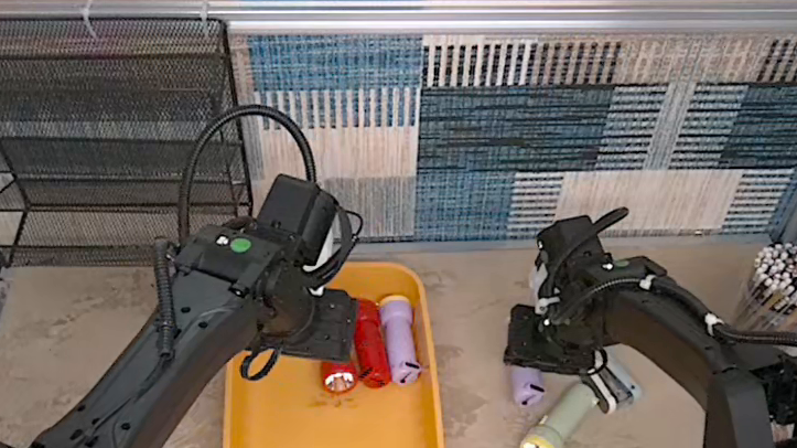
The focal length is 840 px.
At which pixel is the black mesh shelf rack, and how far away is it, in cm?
(81, 138), 111.4 cm
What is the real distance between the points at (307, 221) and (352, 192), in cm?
49.6
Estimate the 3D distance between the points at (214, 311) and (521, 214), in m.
0.74
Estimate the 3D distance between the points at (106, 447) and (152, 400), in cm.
4.6
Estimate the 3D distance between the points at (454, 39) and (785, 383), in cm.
58.1
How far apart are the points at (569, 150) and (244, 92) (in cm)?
44.5
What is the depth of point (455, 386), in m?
1.07
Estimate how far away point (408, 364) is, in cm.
104.9
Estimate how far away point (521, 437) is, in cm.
99.6
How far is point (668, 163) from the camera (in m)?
1.17
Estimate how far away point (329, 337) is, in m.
0.79
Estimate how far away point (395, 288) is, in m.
1.11
